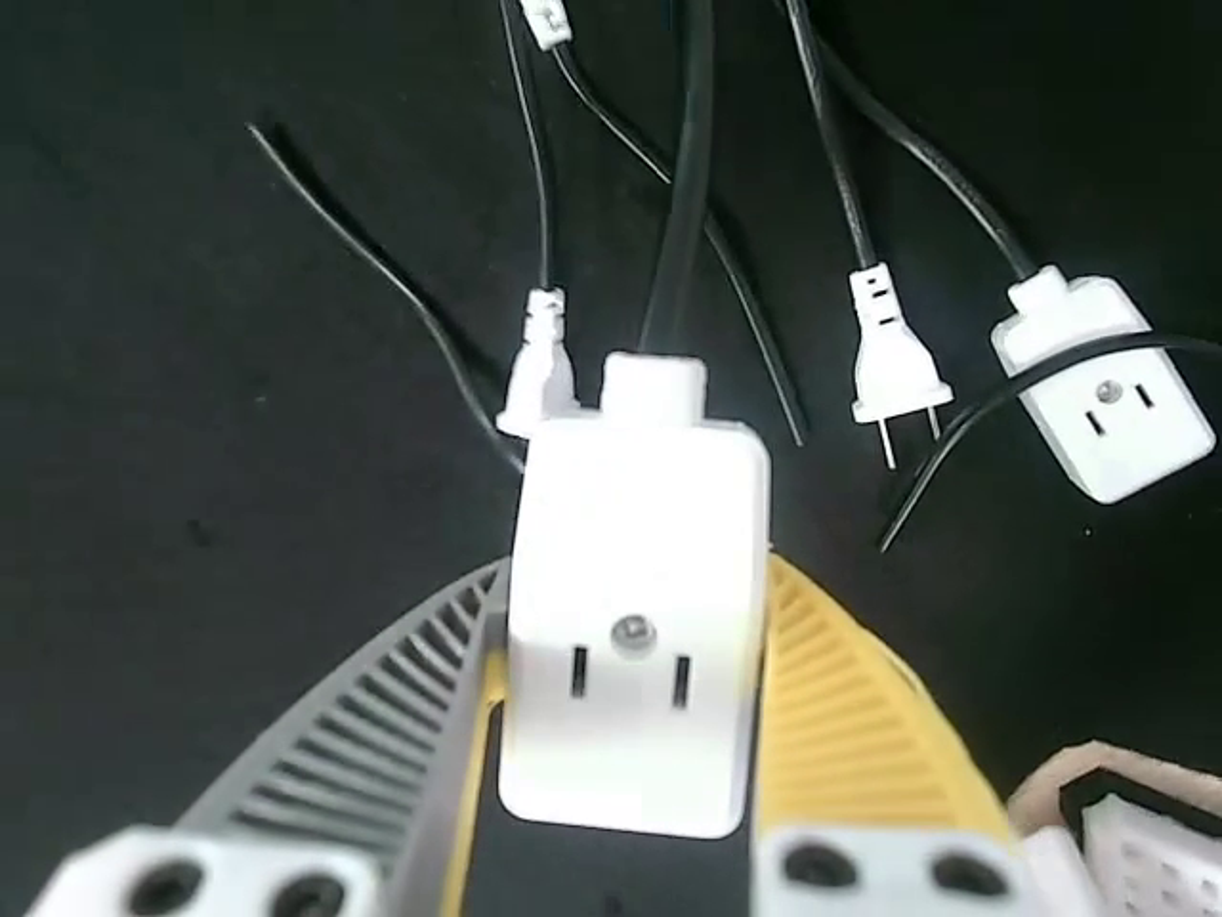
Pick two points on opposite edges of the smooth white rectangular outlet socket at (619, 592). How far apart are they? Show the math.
Physical span ≈ 3.4 cm
Opposite edges: (510, 584), (763, 603)
Apparent span = √((763 - 510)² + (603 - 584)²) = 254 px
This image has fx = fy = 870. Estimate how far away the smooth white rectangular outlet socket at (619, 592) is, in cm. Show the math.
Depth = focal length · physical span / apparent span = 870 · 3.4 / 254 = 11.6 cm
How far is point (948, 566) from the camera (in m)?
0.236
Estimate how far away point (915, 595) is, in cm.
23.9
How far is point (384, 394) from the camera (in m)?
0.253
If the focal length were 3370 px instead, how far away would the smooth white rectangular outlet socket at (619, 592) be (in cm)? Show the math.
Depth = focal length · physical span / apparent span = 3370 · 3.4 / 254 = 45.1 cm
